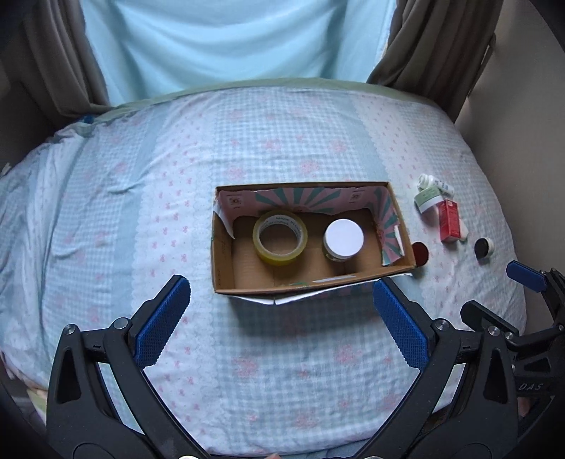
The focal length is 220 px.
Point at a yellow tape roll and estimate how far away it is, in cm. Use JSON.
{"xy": [275, 217], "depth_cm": 39.6}
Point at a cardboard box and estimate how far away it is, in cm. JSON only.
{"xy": [240, 273], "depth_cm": 37.5}
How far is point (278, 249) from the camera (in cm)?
40.1
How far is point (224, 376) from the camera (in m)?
0.29
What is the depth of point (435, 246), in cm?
41.4
